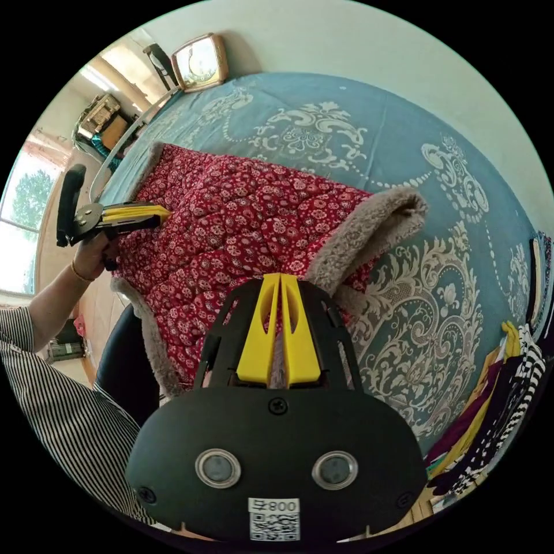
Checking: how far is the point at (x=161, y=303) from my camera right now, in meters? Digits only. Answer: 0.255
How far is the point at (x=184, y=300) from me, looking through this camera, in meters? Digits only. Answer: 0.247
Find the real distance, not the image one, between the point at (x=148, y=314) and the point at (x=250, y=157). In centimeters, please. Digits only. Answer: 43.4
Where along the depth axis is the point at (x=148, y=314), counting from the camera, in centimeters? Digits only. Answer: 25.2
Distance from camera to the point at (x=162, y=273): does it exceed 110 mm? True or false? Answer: true
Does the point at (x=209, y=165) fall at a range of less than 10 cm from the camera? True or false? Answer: false
